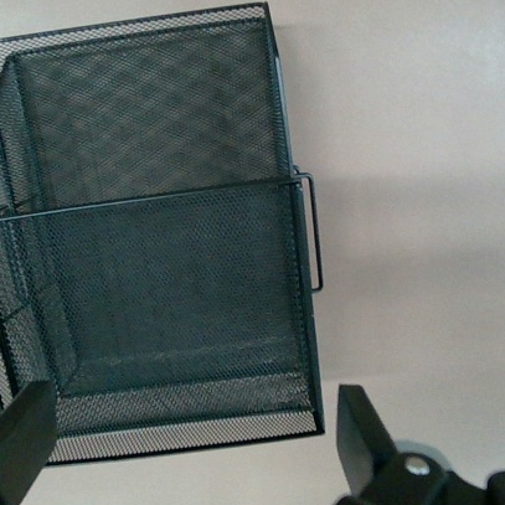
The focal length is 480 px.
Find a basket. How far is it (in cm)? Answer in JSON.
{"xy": [132, 245], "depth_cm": 48.2}
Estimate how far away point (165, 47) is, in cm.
44.9
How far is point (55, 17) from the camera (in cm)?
44.5
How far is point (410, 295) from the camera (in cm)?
50.0
